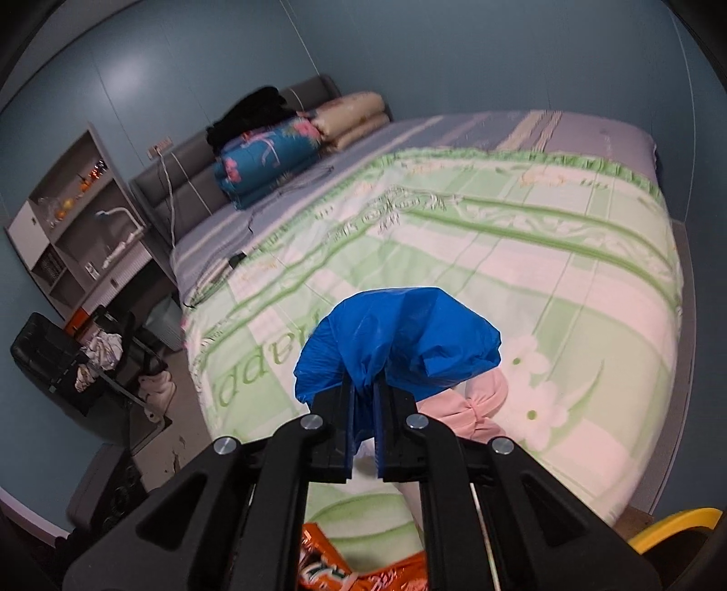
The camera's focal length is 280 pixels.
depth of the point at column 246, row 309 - 57.2 cm
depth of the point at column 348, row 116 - 157.8 cm
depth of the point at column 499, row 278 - 36.2 cm
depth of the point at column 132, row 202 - 130.5 cm
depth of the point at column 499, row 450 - 6.0 cm
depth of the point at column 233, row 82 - 154.7 cm
